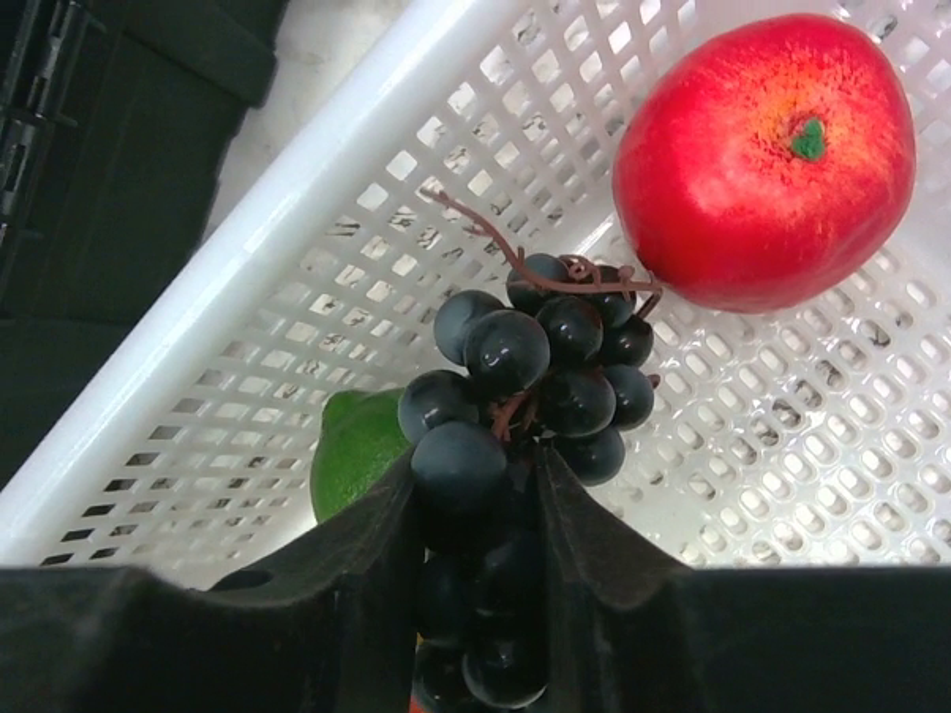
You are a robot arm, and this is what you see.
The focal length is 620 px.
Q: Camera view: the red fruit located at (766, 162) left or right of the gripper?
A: Right.
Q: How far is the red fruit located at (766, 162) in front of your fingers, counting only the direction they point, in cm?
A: Roughly 4.9cm.
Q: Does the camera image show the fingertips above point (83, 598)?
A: Yes.
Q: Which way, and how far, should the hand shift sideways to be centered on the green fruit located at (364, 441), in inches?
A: Left 1.4in.
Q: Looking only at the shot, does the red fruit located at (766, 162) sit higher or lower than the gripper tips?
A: Higher.
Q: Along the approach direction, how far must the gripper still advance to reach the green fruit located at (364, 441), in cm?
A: Roughly 2.3cm.
